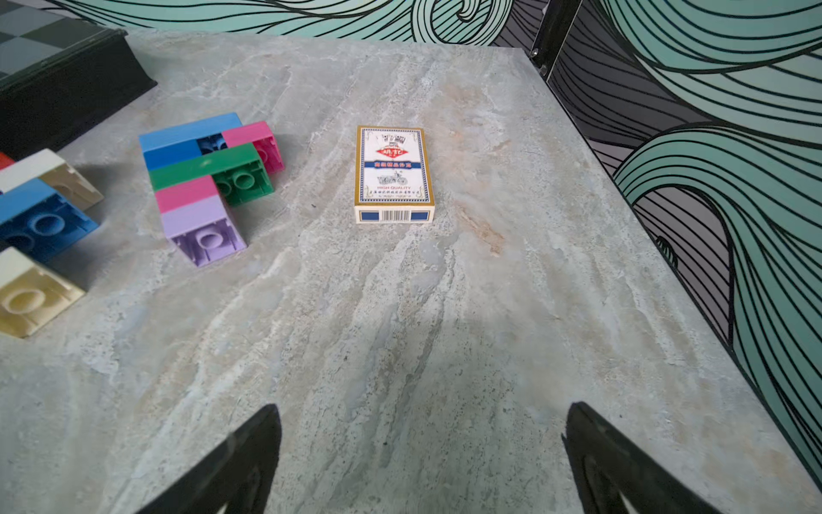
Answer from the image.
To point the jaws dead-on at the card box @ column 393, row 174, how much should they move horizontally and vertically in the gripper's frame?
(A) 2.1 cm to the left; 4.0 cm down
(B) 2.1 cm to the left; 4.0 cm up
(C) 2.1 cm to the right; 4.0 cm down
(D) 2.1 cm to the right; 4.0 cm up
B
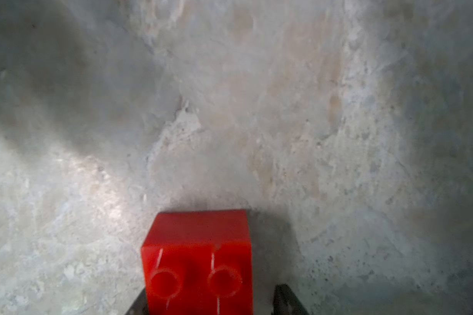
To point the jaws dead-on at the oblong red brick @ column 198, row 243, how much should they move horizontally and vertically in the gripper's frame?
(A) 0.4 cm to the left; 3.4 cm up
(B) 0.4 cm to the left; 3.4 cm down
A
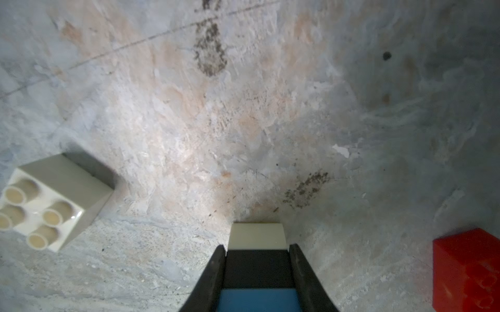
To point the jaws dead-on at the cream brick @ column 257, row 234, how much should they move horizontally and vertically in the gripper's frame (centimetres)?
0.1 cm to the right; 0.5 cm up
